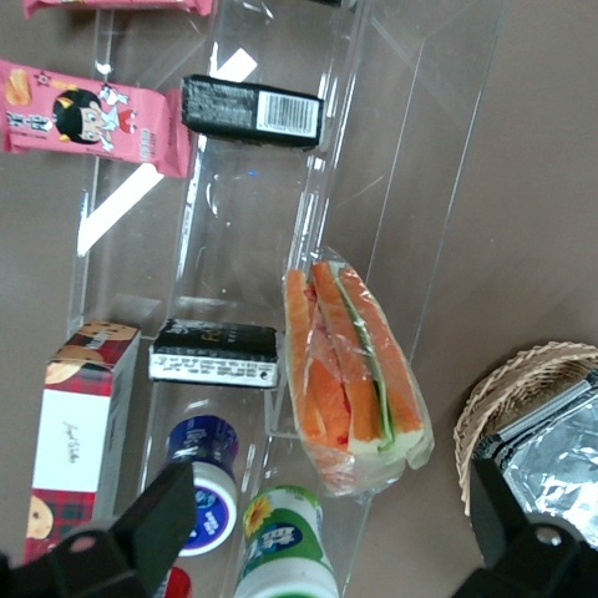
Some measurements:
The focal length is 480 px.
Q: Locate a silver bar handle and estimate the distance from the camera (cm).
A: There isn't a silver bar handle in this view.
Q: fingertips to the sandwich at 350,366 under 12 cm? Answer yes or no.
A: Yes
